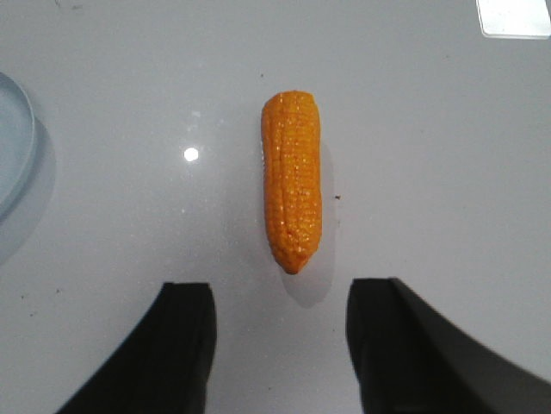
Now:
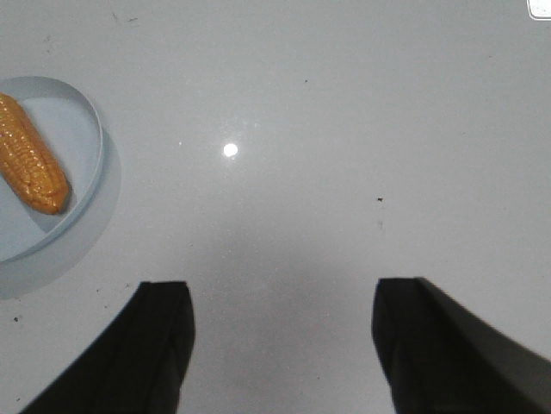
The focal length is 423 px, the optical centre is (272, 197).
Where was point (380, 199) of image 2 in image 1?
[337, 197]
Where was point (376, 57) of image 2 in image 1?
[333, 54]
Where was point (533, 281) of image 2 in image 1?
[490, 280]
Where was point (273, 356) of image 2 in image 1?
[223, 366]
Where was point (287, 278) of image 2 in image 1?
[240, 280]
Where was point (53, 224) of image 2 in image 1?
out of view
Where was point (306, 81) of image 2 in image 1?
[261, 75]
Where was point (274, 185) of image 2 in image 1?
[227, 182]
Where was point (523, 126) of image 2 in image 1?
[478, 126]
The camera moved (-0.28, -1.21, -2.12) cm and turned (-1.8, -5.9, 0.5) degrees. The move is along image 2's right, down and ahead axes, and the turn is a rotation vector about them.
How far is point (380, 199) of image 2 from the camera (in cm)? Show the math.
Match in image 1: (337, 197)
Lens distortion: small
Corrected for the turn = (337, 197) rotated by (1.8, 5.9, -0.5) degrees = (382, 183)
Shift in y = 183 - 199 = -16 px
Pixels from centre = 183 - 197 = -14 px
Depth = (focal length * move down - pixels from centre * move ahead) / shift = (423 * (-1.21) - (-14) * (-2.12)) / (-16) = (-511.83 - 29.68) / (-16) = -541.51 / (-16) = 33.8 cm
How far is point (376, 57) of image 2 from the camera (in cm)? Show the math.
Match in image 1: (333, 54)
Lens distortion: small
Corrected for the turn = (333, 54) rotated by (1.8, 5.9, -0.5) degrees = (378, 35)
Shift in y = 35 - 57 = -22 px
Pixels from centre = 35 - 197 = -162 px
Depth = (focal length * move down - pixels from centre * move ahead) / shift = (423 * (-1.21) - (-162) * (-2.12)) / (-22) = (-511.83 - 343.44) / (-22) = -855.27 / (-22) = 38.9 cm
